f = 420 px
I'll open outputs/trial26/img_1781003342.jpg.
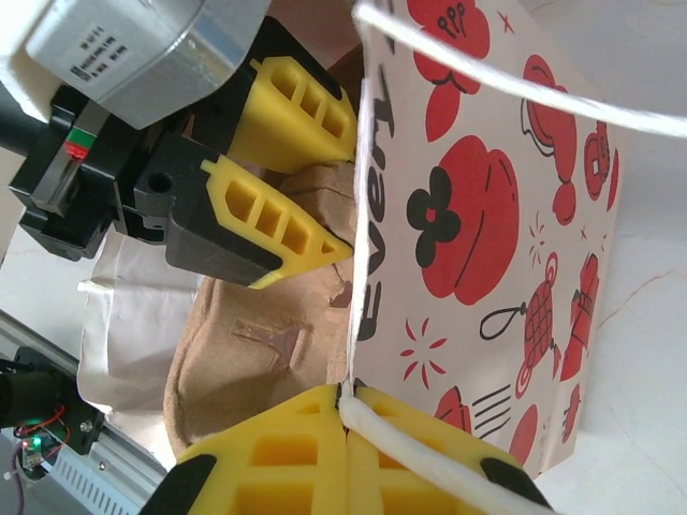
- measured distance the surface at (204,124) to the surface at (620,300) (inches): 11.8
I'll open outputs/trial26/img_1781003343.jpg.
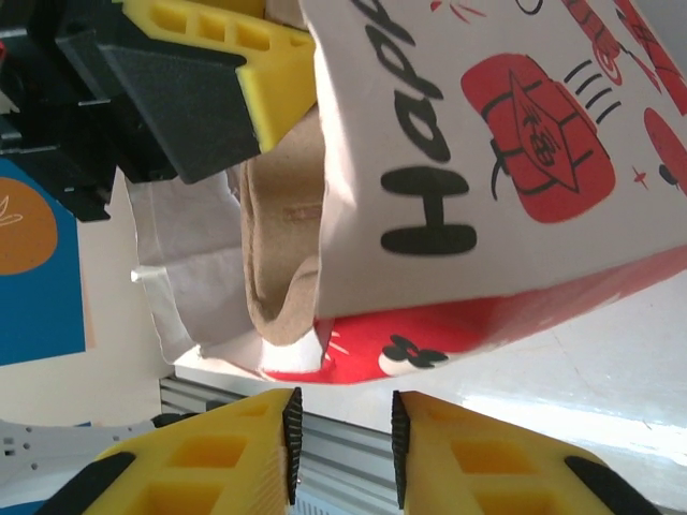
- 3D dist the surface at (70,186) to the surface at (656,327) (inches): 12.1
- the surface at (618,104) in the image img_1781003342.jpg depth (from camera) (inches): 12.6
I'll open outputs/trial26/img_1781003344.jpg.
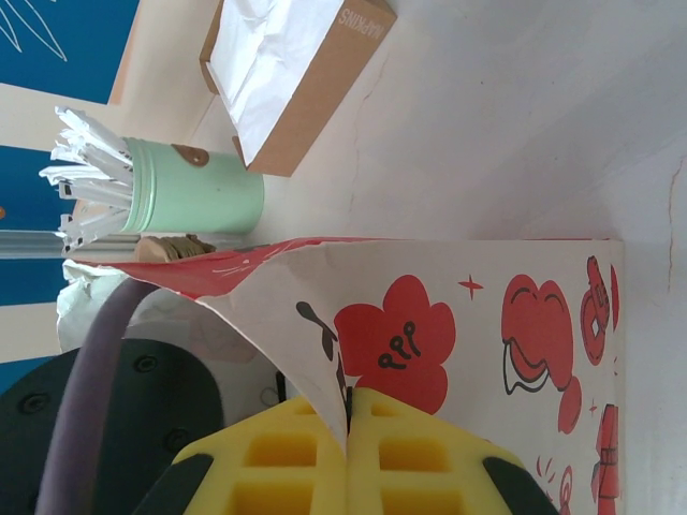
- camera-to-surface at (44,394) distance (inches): 4.2
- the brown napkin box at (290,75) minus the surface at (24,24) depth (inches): -3.0
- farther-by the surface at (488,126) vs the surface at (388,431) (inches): 9.3
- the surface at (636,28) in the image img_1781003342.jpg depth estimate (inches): 12.9
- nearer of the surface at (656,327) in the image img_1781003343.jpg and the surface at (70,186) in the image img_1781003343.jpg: surface at (70,186) in the image img_1781003343.jpg
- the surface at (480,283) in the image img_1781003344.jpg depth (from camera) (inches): 5.5
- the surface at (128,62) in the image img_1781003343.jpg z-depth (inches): 4.2
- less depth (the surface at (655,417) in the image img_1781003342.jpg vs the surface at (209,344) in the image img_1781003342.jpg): surface at (209,344) in the image img_1781003342.jpg
